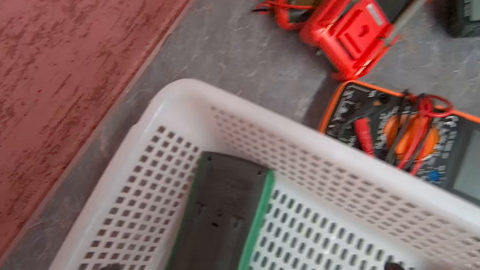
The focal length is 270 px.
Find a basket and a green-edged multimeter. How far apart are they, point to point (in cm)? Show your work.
Basket: pixel (192, 92), depth ≈ 24.8 cm
Green-edged multimeter: pixel (212, 252), depth ≈ 26.3 cm
Offset across the image ≈ 14.6 cm
Depth offset = 26.3 − 24.8 = 1.5 cm
Straight-line distance = √(offset across the image² + depth offset²) = √(14.6² + 1.5²) = 14.7 cm
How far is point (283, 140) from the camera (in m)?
0.23
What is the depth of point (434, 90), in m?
0.29
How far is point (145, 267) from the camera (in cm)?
29.3
